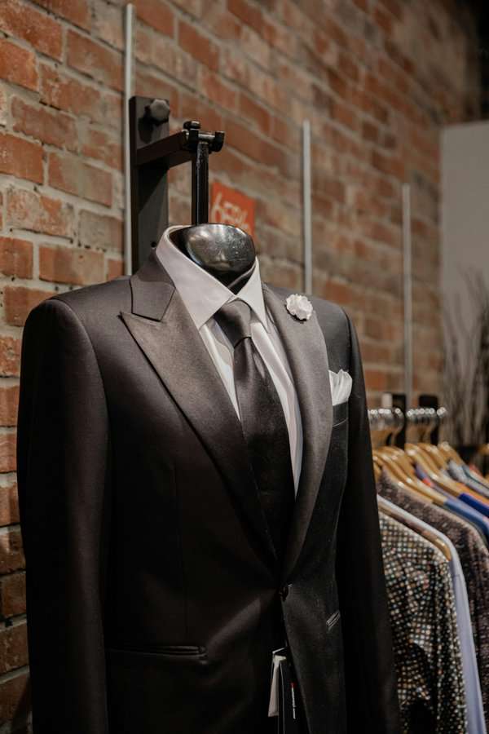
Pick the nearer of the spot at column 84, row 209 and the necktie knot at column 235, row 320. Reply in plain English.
When the spot at column 84, row 209 and the necktie knot at column 235, row 320 are compared by distance to the camera, the closer is the necktie knot at column 235, row 320.
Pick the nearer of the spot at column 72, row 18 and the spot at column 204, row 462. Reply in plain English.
When the spot at column 72, row 18 and the spot at column 204, row 462 are compared by distance to the camera, the closer is the spot at column 204, row 462.
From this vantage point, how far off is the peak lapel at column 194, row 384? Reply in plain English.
From the viewpoint of this photo, the peak lapel at column 194, row 384 is 1.58 m away.
